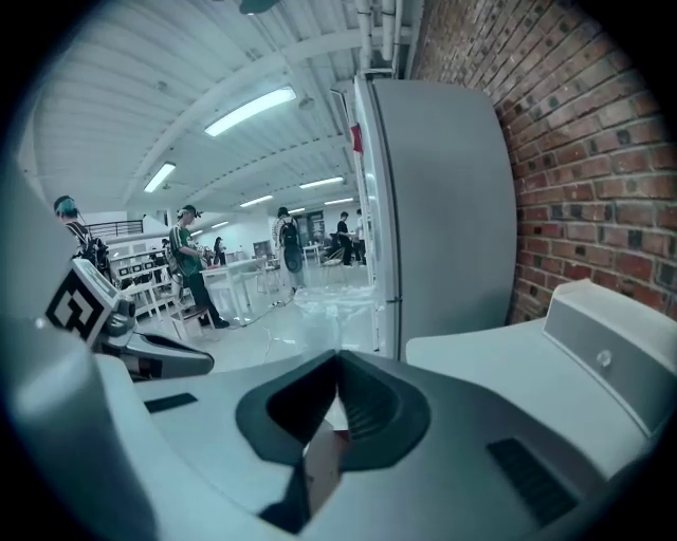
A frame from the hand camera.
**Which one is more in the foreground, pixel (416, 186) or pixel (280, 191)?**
pixel (416, 186)

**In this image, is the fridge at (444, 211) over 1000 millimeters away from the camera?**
nope

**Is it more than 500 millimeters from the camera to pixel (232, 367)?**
yep

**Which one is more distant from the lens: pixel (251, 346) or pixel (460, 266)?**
pixel (251, 346)

